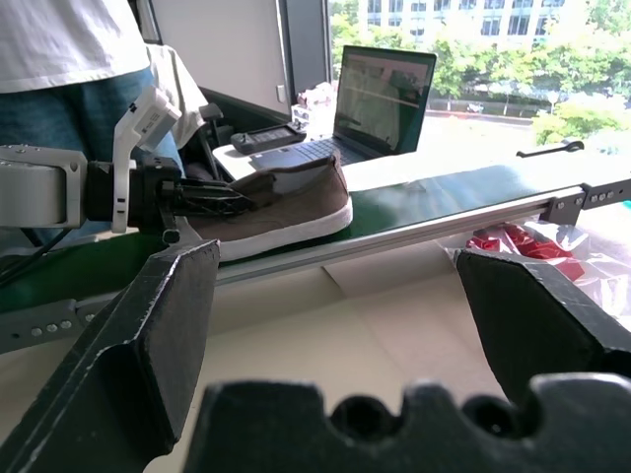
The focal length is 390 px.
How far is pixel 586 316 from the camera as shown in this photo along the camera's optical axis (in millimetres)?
64

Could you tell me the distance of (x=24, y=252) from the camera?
1.138ft

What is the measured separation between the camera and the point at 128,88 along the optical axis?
26.07 inches

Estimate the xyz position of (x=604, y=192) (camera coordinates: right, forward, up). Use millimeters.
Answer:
(309, 402, 46)

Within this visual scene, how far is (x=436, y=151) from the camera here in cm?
65.0

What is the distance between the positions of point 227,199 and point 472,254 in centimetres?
26.6

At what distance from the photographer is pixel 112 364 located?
0.192 ft

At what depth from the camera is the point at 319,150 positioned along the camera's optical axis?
88.4cm

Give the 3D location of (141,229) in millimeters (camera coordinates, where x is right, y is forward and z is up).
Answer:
(-137, 315, 6)

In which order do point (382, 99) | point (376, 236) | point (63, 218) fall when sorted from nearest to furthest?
1. point (63, 218)
2. point (376, 236)
3. point (382, 99)

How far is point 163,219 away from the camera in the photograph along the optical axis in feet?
0.988

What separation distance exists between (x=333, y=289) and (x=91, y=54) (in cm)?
54.9

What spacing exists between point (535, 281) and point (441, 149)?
24.83 inches

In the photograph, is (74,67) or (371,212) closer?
(371,212)

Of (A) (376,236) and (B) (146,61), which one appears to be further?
(B) (146,61)

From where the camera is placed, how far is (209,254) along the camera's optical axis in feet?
0.324

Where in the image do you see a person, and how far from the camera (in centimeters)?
[58, 59], 58.3 centimeters

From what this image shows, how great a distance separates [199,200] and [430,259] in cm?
24.8
